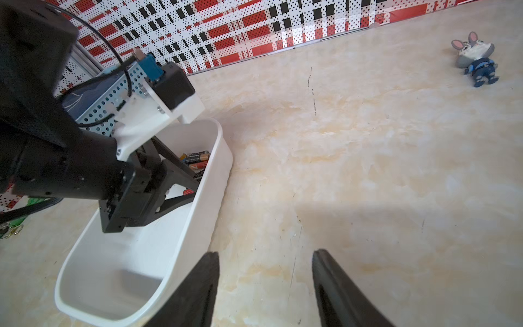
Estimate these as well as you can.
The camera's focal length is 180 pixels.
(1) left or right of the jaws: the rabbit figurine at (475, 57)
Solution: Right
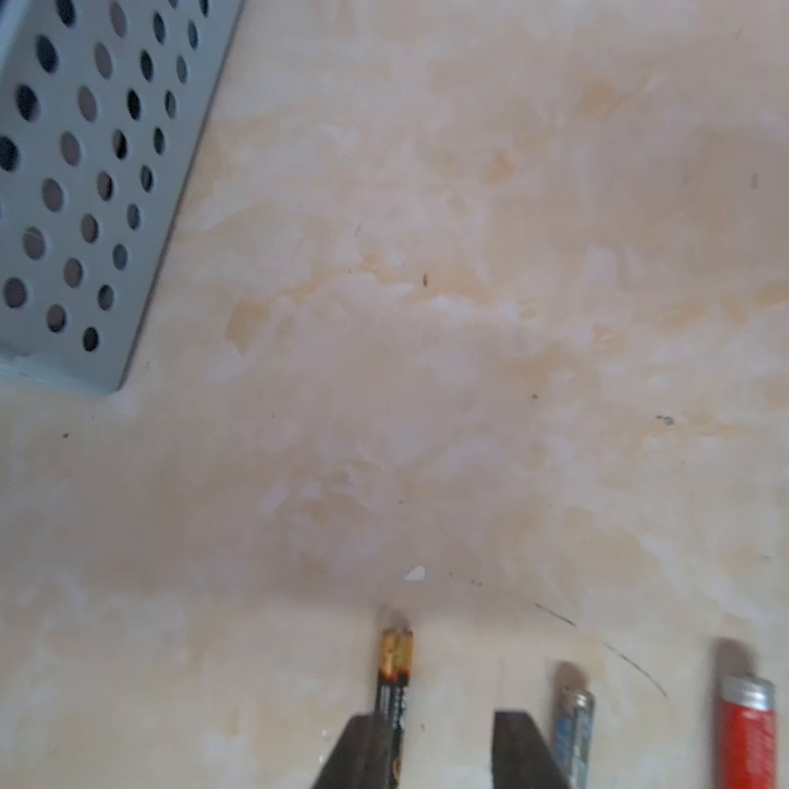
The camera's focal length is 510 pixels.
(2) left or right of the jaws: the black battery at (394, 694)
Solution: Left
